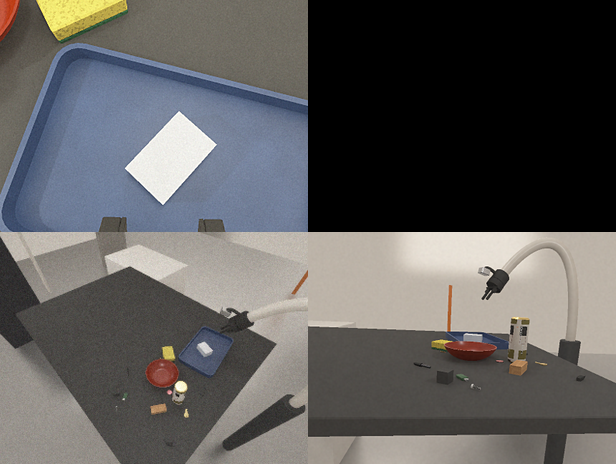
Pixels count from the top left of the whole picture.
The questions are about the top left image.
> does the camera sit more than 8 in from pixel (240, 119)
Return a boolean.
true
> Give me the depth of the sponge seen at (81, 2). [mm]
303 mm.
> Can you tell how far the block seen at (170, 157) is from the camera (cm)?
The camera is 24.8 cm from the block seen at (170, 157).
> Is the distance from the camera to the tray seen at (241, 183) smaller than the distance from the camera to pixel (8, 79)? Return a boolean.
true
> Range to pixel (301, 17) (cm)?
Close to 32.0 cm.
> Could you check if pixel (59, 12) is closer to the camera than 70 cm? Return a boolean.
true
